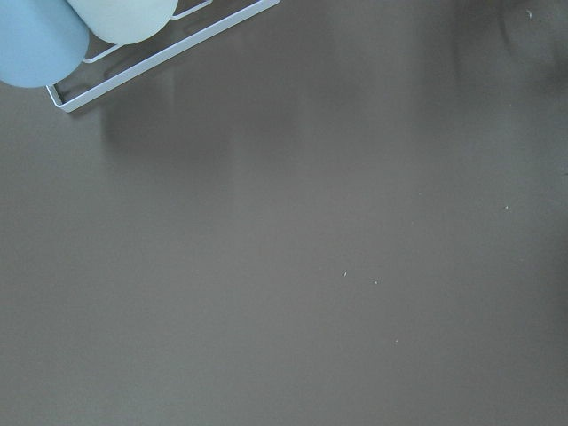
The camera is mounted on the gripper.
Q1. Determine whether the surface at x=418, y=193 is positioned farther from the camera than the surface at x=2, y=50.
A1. yes

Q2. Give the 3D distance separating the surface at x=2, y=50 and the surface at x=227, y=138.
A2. approx. 17.5 cm

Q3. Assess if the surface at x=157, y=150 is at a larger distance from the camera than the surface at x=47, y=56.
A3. yes

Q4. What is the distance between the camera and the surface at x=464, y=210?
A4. approx. 35.9 cm

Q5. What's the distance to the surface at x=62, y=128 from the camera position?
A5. approx. 38.2 cm

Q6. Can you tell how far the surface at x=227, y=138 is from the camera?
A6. approx. 37.4 cm

